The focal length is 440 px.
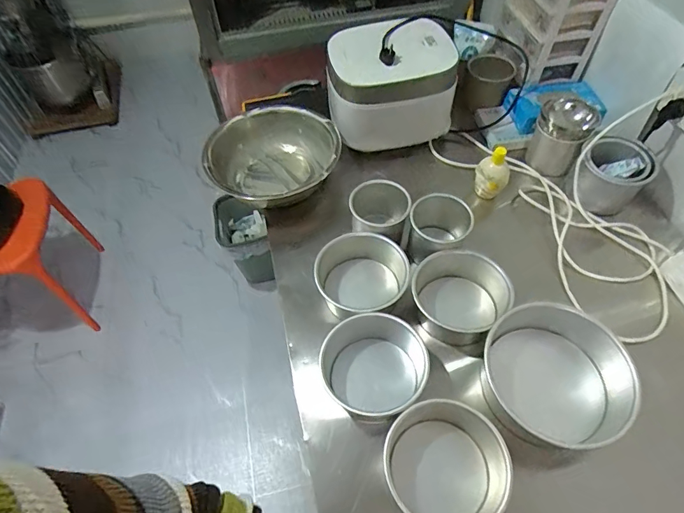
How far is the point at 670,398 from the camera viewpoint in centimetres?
67.7

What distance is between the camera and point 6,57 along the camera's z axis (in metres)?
2.10

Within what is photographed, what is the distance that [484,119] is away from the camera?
1.01m

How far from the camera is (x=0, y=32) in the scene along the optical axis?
2.01 m

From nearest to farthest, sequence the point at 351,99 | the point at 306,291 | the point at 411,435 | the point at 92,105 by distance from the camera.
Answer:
1. the point at 411,435
2. the point at 306,291
3. the point at 351,99
4. the point at 92,105

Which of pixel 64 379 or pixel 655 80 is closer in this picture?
pixel 655 80

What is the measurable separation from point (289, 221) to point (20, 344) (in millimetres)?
1182

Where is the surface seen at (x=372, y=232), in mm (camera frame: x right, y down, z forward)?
(55, -43, 789)

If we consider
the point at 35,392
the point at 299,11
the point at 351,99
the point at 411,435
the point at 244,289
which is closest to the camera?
the point at 411,435

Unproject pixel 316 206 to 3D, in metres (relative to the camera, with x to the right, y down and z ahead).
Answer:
(-0.056, -0.112, 0.975)

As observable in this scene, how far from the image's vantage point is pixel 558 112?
866 mm

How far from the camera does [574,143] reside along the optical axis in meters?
0.86

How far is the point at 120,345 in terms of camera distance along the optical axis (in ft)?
4.95

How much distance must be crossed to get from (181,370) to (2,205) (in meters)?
0.74

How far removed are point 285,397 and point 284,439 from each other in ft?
0.45

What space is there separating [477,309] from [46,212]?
162.7 centimetres

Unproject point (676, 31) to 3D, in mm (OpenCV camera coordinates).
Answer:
(581, -391, 757)

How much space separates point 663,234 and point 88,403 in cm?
166.8

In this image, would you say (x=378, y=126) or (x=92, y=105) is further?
(x=92, y=105)

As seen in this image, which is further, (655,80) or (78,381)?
(78,381)

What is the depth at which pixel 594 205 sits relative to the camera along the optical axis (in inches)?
33.87

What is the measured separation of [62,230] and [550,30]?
1752 mm

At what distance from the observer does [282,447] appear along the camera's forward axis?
1302 millimetres
